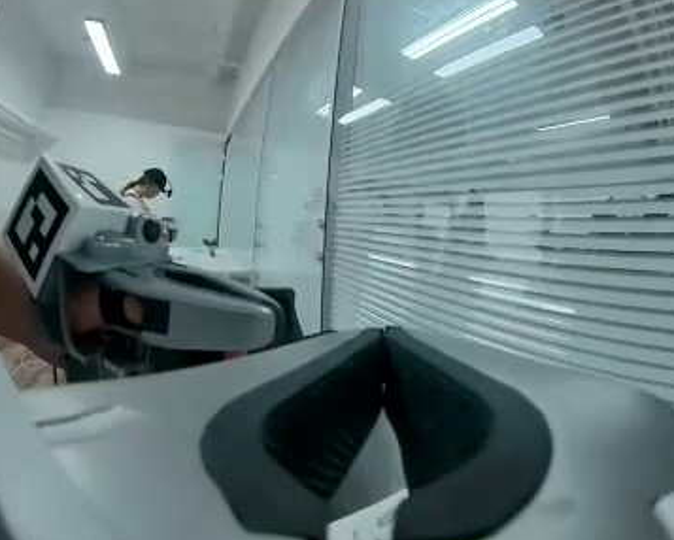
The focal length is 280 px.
[request] Say the depth of pixel 571,195. Report lengths in inches.
[reply] 12.7 inches
[request] Say the depth of pixel 299,195. Report lengths in inches.
[reply] 46.9 inches
[request] Say the depth of pixel 189,16. Report lengths in inches.
[reply] 95.1 inches
[request] Say the depth of pixel 520,123. Report lengths in inches.
[reply] 14.4 inches
[request] Say the depth of pixel 471,323. Report lengths in inches.
[reply] 19.8 inches
[request] Say the depth of pixel 287,265. Report lengths in inches.
[reply] 52.6 inches
[request] Estimate how far pixel 520,123 lies from pixel 571,195 in the physical scene. Report lengths in inches.
[reply] 5.9 inches
[request] Is the gap between the camera and pixel 425,135 smaller than 9 inches?
[reply] nope
